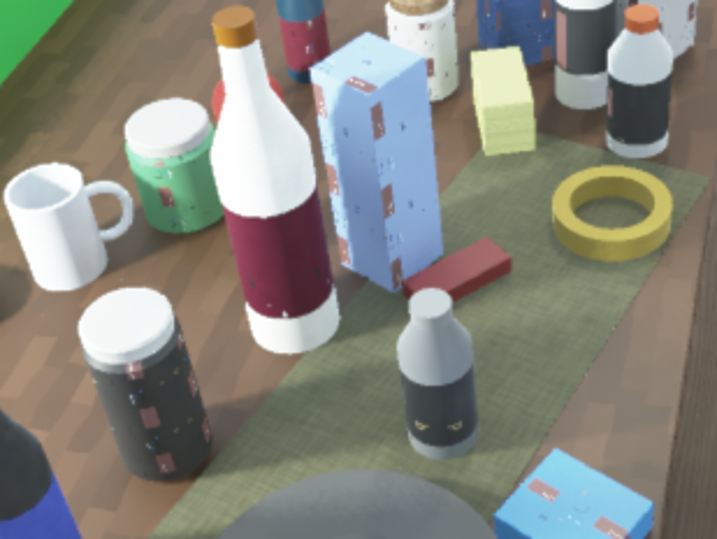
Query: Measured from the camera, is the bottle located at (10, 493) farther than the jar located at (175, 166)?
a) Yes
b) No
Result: b)
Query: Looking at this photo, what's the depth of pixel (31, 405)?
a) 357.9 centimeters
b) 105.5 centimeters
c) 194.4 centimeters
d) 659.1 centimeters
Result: b)
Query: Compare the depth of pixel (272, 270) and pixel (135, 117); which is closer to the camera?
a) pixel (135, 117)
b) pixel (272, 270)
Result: b)
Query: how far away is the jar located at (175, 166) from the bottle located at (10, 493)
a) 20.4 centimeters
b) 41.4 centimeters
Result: b)
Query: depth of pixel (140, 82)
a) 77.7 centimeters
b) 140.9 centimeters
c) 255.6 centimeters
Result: b)
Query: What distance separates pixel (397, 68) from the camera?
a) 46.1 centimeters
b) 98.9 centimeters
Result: b)
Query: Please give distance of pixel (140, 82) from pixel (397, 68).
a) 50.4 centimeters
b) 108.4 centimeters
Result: a)
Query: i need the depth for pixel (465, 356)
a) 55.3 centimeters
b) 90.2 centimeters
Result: b)
